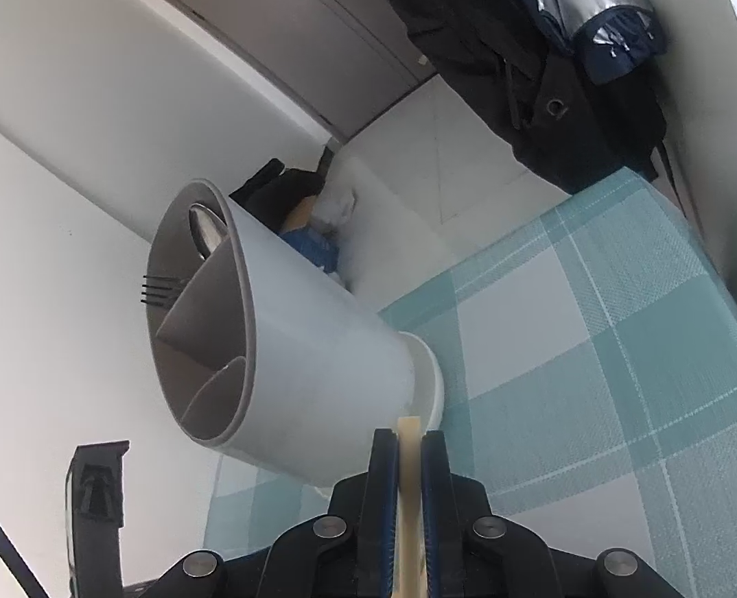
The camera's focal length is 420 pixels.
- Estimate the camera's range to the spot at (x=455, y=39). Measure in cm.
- 30.7 cm
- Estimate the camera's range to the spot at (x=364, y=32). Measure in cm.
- 201.8 cm
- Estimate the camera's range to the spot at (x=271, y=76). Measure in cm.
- 224.0 cm
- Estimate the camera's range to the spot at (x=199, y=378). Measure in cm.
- 23.1 cm
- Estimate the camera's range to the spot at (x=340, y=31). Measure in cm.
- 202.4 cm
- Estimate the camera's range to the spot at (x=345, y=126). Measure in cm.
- 248.5 cm
